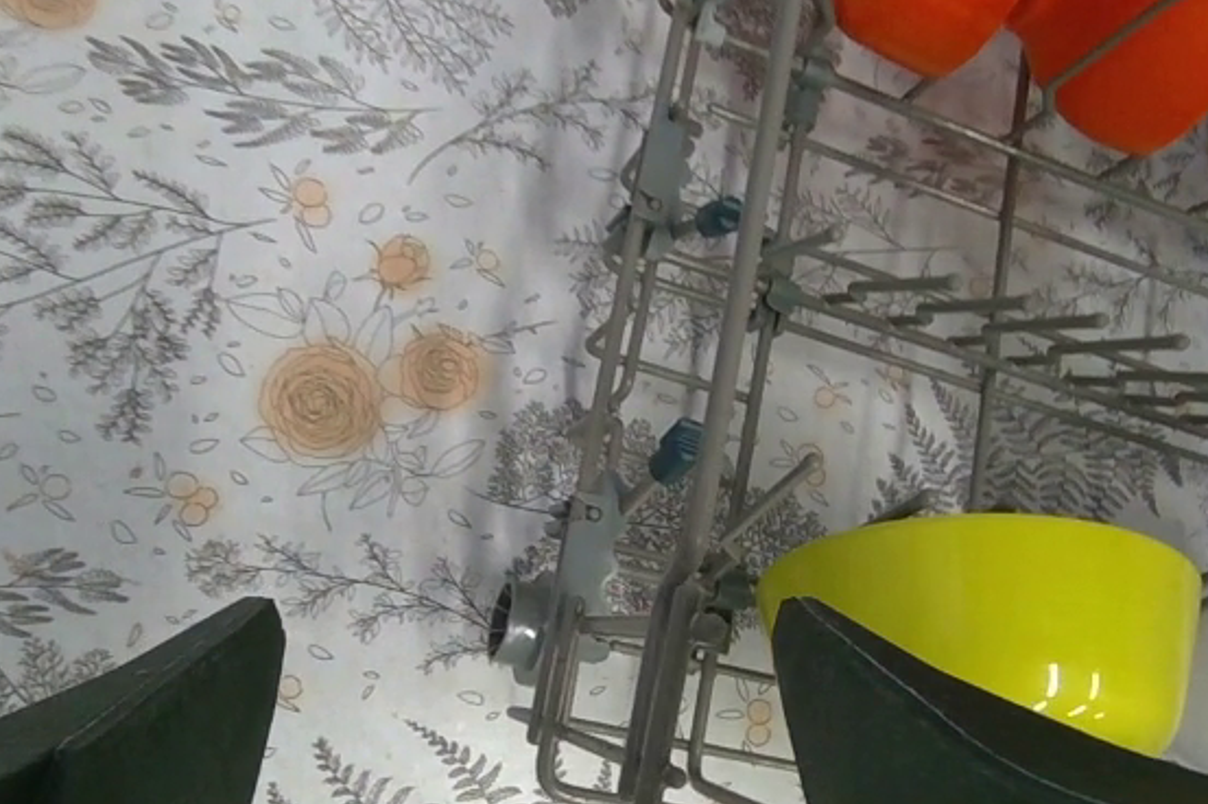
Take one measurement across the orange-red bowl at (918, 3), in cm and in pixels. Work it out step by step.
True size: about 5.0 cm
Edges: (837, 15), (1008, 15)
Size in the image = 1008 - 837 = 171 px
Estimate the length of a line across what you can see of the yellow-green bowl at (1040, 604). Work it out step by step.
True size: about 8.9 cm
Edges: (830, 537), (1190, 660)
Size in the image = sqrt((1190 - 830)^2 + (660 - 537)^2) = 380 px
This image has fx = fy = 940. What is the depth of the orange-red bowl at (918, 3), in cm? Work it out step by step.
Depth = focal length * true size / size in the image = 940 * 5.0 / 171 = 27.5 cm
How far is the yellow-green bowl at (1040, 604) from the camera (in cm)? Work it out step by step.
Depth = focal length * true size / size in the image = 940 * 8.9 / 380 = 22.0 cm
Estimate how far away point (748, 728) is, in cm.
33.4
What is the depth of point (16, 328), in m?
0.289
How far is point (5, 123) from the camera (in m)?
0.295
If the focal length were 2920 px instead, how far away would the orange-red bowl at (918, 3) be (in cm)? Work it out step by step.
Depth = focal length * true size / size in the image = 2920 * 5.0 / 171 = 85.4 cm
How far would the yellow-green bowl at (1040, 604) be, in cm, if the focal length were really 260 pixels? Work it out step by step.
Depth = focal length * true size / size in the image = 260 * 8.9 / 380 = 6.1 cm
